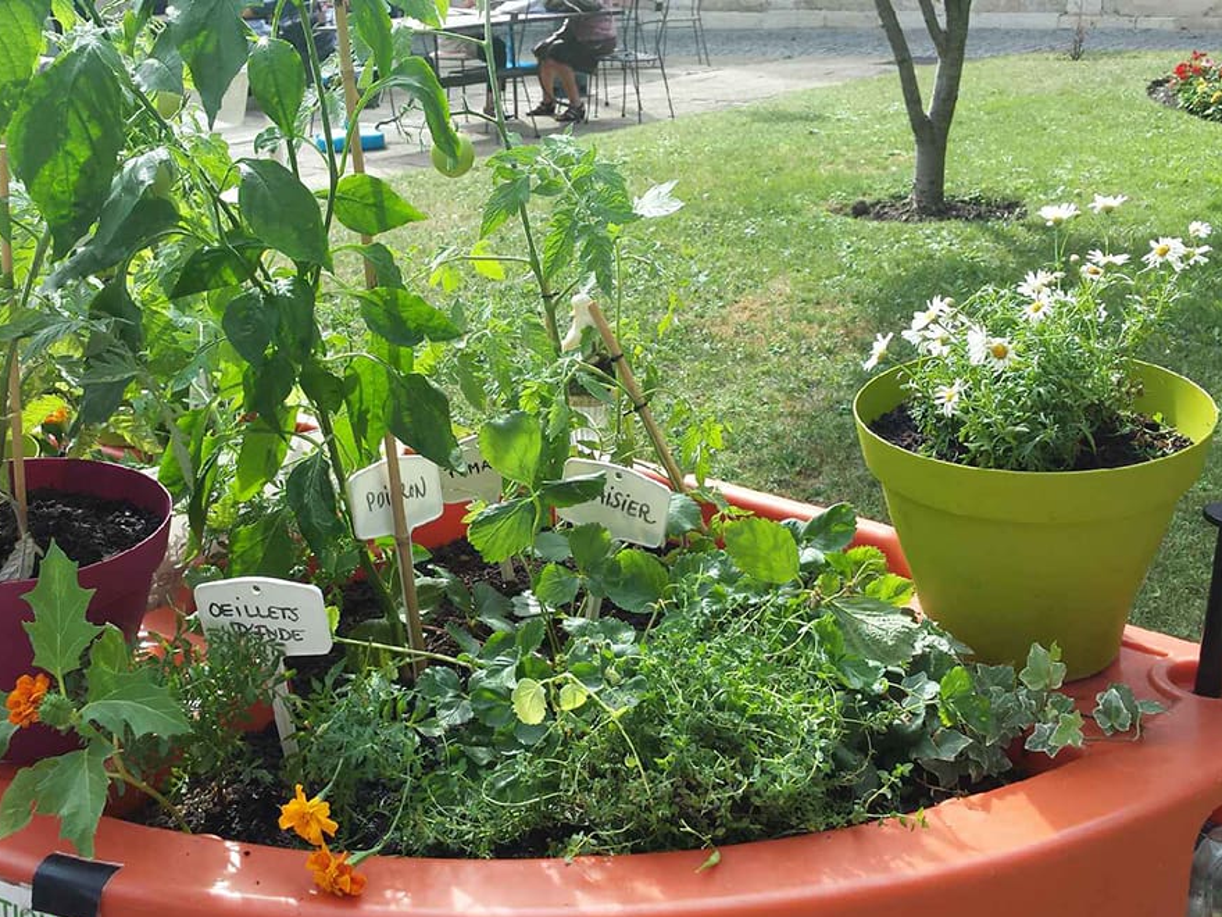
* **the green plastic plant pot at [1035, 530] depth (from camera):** 122 centimetres
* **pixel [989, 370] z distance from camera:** 127 centimetres
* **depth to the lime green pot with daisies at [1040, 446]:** 126 centimetres
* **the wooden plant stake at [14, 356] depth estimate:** 119 centimetres
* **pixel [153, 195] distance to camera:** 110 centimetres
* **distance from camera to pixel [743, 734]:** 115 centimetres
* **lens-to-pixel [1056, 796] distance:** 114 centimetres
